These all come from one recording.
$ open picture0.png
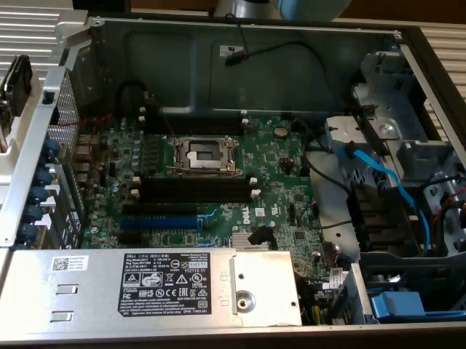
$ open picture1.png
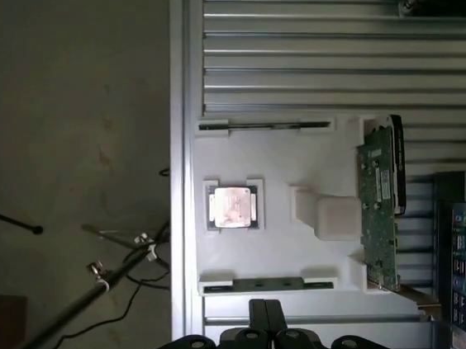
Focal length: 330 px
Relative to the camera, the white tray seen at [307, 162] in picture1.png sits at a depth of 35.3 cm.
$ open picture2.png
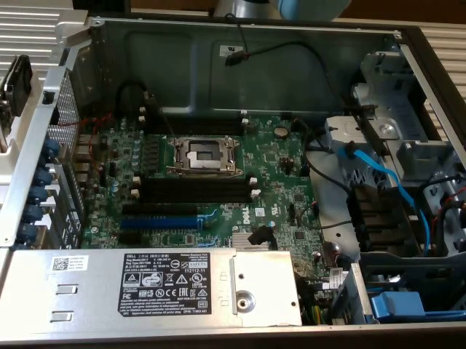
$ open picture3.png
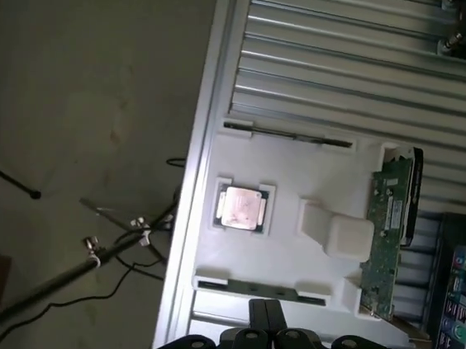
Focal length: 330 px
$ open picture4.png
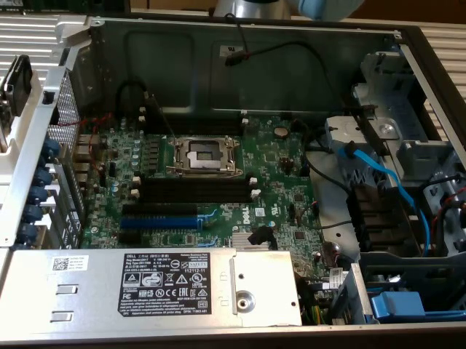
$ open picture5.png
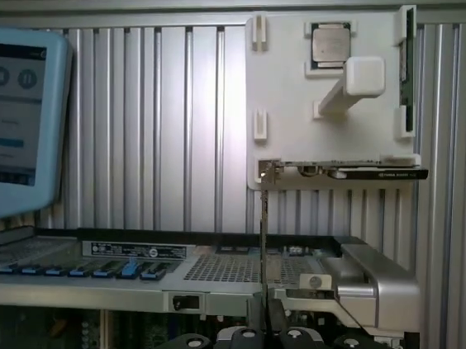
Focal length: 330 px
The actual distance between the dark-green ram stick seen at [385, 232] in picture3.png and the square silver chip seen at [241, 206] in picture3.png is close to 14.2 cm.
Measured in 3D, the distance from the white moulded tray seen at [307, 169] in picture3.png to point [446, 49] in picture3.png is 20.1 cm.
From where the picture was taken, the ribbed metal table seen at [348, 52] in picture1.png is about 36.5 cm away.
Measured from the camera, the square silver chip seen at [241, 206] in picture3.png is 34.2 cm away.
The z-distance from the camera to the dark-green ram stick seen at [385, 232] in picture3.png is 30.0 cm.
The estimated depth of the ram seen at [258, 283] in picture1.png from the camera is 34.0 cm.
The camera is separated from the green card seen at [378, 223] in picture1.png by 29.8 cm.
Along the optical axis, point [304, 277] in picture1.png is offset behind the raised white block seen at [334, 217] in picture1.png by 12.7 cm.
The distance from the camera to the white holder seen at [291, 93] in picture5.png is 39.0 cm.
